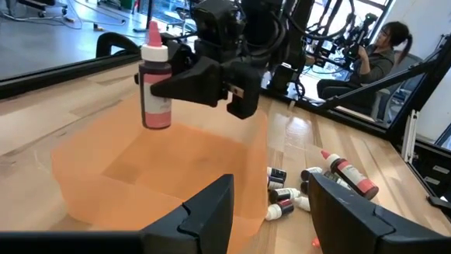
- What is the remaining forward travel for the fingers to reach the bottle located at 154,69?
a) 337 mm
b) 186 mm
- b
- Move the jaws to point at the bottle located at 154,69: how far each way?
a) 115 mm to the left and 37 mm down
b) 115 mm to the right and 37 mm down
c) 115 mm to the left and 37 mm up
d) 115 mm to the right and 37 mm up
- c
